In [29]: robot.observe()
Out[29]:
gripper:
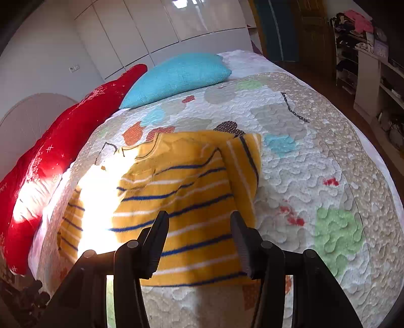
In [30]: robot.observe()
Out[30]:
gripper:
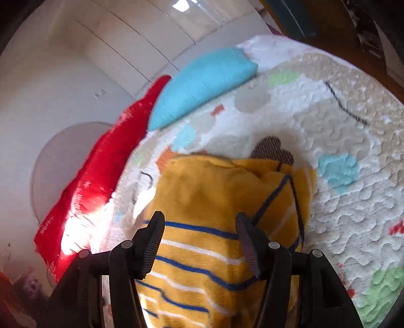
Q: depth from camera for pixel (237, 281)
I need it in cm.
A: about 9.9 cm
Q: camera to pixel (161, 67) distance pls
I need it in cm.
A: about 163.9 cm
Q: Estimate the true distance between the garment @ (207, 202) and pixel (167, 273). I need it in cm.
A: about 8.9 cm
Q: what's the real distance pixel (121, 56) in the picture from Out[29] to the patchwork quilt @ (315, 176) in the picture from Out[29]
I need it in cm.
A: about 238.1 cm
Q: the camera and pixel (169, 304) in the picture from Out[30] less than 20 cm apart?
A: yes
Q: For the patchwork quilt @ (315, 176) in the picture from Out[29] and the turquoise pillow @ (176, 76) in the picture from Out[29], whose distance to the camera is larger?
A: the turquoise pillow
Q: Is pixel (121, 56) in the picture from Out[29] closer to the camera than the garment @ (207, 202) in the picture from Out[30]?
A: no
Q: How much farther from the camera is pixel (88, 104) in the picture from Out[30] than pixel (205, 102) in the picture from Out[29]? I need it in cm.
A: 102.0 cm
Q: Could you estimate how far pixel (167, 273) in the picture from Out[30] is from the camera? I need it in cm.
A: about 13.6 cm
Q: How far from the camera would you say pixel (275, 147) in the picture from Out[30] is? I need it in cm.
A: about 21.1 cm
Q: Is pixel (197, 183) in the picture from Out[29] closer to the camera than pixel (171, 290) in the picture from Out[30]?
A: no
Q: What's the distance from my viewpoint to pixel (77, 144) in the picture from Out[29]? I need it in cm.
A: about 52.5 cm
